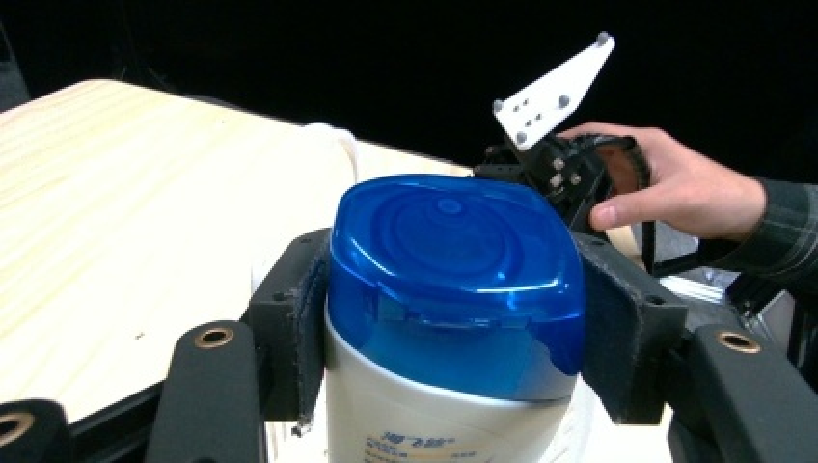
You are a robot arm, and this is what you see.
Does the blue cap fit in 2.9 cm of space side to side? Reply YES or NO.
NO

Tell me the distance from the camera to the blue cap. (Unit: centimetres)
Roughly 7.1 cm from the viewpoint.

